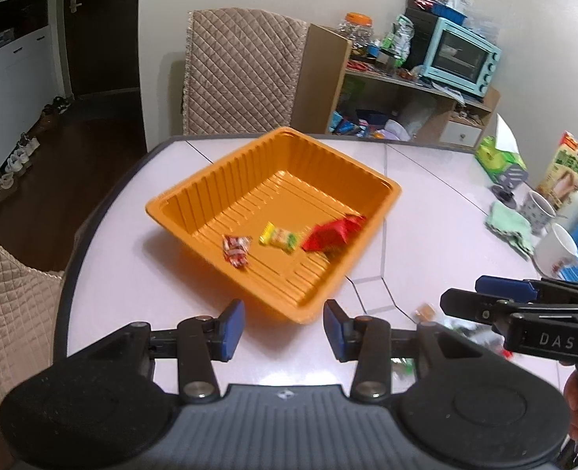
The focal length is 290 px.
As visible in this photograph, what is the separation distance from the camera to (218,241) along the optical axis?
14.34 inches

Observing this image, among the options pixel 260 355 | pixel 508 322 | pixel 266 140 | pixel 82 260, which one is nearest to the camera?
pixel 508 322

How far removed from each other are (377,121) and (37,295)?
1.461 meters

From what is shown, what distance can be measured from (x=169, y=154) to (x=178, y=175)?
6.7 cm

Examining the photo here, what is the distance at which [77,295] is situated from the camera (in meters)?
0.277

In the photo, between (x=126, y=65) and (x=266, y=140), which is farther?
(x=126, y=65)

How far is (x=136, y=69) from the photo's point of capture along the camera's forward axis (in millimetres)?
2101

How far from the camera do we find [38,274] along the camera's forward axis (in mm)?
580

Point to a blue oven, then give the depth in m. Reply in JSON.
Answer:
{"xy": [460, 61], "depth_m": 1.027}

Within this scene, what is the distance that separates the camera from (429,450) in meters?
0.039

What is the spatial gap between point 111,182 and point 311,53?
4.123 ft

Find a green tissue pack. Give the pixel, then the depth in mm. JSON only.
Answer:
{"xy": [497, 160], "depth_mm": 628}

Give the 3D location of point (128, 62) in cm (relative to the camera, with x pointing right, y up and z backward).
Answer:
(-146.1, 157.5, -204.7)

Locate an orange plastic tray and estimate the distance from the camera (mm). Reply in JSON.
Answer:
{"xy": [198, 185], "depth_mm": 343}

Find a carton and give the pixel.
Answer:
(572, 170)

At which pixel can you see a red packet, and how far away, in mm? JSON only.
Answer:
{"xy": [332, 232], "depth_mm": 355}

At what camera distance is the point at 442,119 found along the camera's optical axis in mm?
1164

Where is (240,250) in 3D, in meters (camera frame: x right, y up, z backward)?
(-0.056, -0.018, -0.339)

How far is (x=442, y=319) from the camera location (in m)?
0.340

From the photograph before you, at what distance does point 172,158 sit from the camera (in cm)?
47.3

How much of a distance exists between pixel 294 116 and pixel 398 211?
1.083 meters

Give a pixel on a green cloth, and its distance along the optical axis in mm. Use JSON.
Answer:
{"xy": [509, 229], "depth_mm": 472}

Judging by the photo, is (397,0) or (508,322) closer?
(508,322)
